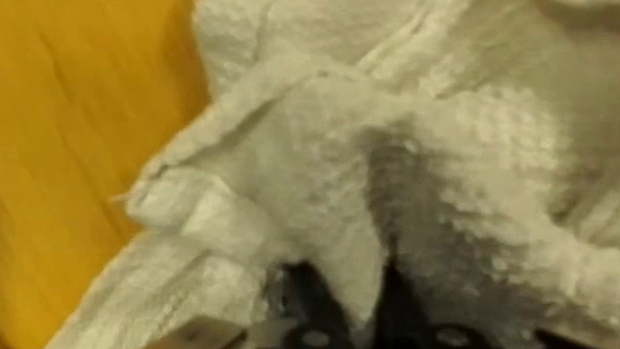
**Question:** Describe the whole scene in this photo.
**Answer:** A crumpled, off-white textured cloth, possibly a towel, fills most of the view. It lies on a yellow-tan surface that shows at the left. Dark gripper fingers reach in from the bottom edge and press into the folds of the cloth.

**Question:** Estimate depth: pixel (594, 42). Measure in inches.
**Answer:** Approx. 5.7 in.

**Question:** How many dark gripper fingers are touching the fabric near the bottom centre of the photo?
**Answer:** Two fingers

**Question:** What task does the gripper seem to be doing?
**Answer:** It seems to be grasping or handling a crumpled cloth.

